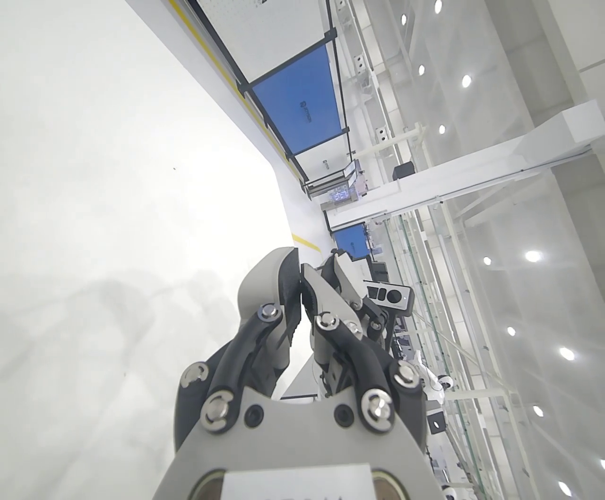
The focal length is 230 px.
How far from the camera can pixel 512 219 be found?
323.0 cm

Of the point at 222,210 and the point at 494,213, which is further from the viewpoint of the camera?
the point at 494,213

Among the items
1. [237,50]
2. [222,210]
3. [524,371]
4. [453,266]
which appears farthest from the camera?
[453,266]

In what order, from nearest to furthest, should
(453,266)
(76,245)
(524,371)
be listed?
(76,245), (524,371), (453,266)

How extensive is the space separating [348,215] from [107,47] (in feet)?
12.967

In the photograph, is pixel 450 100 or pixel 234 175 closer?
pixel 234 175

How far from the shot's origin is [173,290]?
0.230m

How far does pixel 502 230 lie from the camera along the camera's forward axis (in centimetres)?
344.3

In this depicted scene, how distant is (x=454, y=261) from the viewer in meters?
4.509

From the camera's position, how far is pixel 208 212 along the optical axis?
12.57 inches

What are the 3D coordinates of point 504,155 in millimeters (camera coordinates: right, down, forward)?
(2746, -1467, 2803)

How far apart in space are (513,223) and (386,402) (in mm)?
4598

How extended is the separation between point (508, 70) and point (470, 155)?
103.6cm

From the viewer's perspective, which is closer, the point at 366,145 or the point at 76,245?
the point at 76,245

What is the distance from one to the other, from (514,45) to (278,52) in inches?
119.68

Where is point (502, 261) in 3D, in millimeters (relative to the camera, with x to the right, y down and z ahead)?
(3424, -57, 3552)

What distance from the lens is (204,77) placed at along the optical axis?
4.558 ft

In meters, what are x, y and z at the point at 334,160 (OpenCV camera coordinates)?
(0.513, -1.516, 3.097)

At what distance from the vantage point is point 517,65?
8.077 ft

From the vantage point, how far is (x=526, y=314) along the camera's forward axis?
3.280 meters

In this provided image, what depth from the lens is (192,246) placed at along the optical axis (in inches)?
10.69

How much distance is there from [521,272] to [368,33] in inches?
225.36

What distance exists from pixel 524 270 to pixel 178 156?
4624 millimetres
